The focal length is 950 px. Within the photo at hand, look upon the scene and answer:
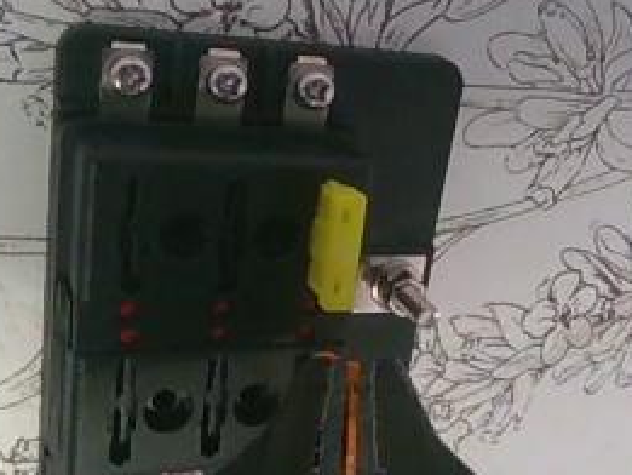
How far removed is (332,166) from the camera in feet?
0.491

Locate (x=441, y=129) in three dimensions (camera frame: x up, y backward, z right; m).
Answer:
(0.020, -0.174, 0.023)

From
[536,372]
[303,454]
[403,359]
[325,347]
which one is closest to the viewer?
[303,454]

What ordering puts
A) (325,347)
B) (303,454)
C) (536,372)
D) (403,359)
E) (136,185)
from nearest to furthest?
1. (303,454)
2. (136,185)
3. (325,347)
4. (403,359)
5. (536,372)

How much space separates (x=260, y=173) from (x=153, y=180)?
16 mm

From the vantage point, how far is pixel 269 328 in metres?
0.156

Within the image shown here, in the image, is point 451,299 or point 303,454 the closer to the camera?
point 303,454

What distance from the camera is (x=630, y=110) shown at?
195 millimetres

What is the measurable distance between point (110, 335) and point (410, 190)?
0.199 ft

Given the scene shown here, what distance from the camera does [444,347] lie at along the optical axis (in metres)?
0.199

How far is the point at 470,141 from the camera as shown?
0.601ft

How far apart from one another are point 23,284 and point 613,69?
12.0cm

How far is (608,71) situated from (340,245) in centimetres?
7.6

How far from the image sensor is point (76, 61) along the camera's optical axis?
5.73 inches

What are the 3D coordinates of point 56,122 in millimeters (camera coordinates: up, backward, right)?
(17, -148, -39)

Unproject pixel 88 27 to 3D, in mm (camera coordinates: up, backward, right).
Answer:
(31, -146, -34)

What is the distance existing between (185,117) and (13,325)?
48mm

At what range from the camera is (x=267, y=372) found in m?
0.159

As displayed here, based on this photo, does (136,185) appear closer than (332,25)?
Yes

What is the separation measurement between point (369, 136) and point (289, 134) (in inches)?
0.77

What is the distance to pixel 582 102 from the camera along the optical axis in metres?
0.189

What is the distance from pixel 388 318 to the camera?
17.9 cm

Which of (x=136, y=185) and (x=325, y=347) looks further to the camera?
(x=325, y=347)
